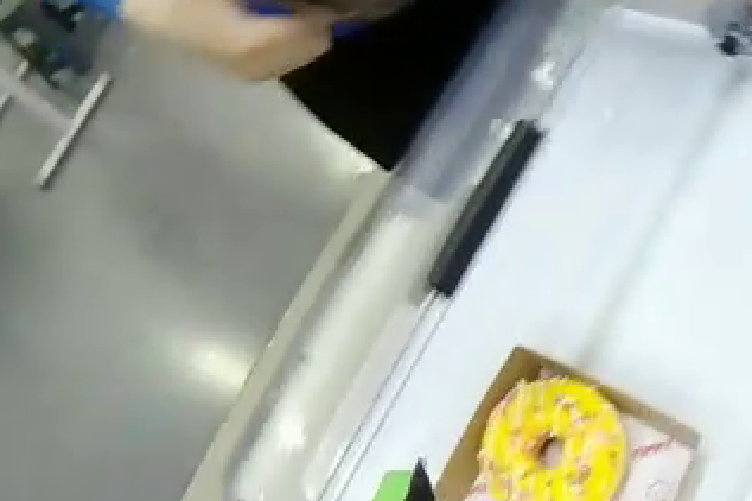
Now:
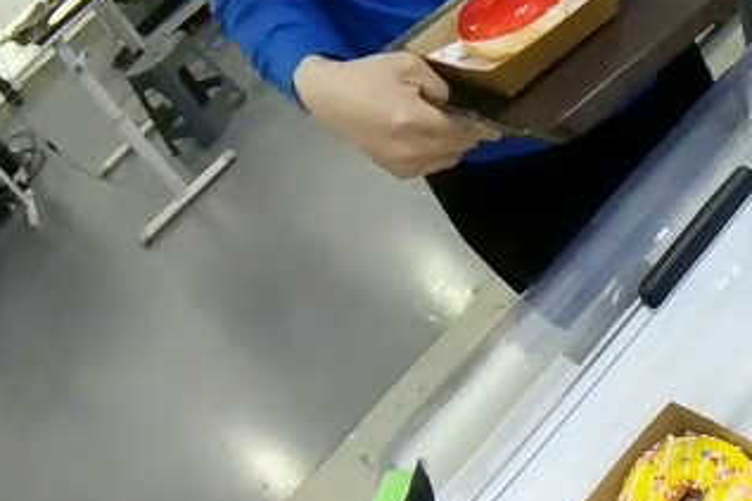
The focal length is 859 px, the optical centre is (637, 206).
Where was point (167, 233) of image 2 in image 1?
[62, 171]
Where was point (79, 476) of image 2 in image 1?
[30, 440]
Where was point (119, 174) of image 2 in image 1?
[5, 123]
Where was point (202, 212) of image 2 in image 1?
[91, 141]
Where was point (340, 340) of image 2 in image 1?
[244, 246]
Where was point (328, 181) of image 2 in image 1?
[205, 83]
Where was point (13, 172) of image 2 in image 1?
out of view
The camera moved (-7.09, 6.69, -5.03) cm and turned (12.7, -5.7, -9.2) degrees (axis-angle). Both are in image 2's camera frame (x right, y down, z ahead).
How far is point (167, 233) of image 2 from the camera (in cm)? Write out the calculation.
Same point in image 1: (62, 171)
Lens distortion: too large to triangulate
Depth ≈ 285.1 cm
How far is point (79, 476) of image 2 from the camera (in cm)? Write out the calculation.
Same point in image 1: (30, 440)
Lens distortion: too large to triangulate
Depth ≈ 213.8 cm
